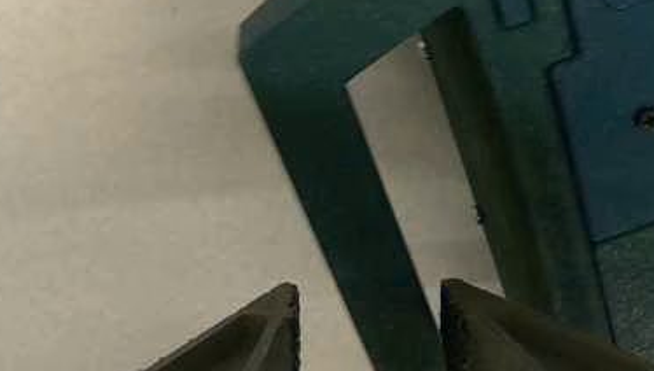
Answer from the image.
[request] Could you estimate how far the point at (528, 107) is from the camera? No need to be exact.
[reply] 13 centimetres
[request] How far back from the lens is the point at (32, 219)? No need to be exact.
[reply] 23 centimetres
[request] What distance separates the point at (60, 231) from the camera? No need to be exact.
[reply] 24 centimetres
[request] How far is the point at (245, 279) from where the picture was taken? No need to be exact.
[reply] 25 centimetres
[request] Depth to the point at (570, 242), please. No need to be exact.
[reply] 14 centimetres
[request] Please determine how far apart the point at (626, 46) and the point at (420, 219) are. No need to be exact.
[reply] 12 centimetres
